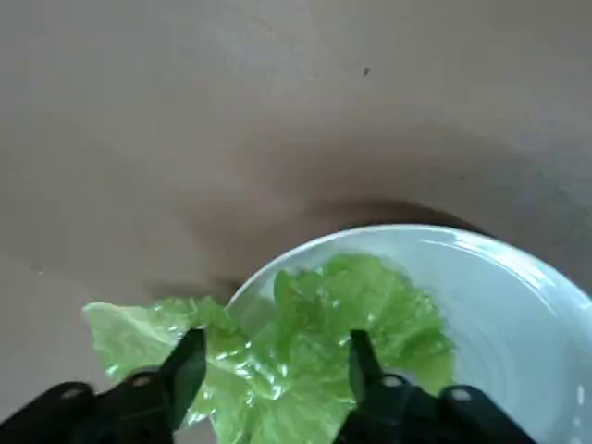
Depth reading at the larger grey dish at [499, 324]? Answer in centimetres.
15.0
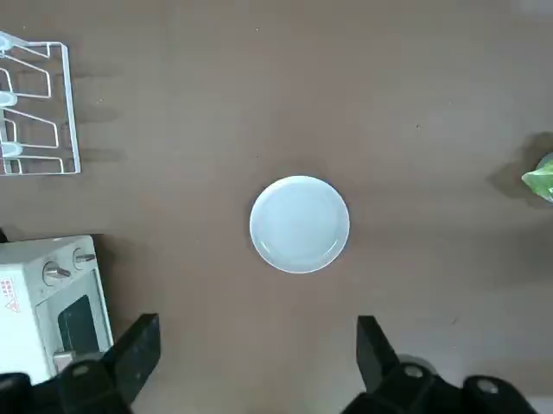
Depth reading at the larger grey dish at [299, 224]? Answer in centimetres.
63.8
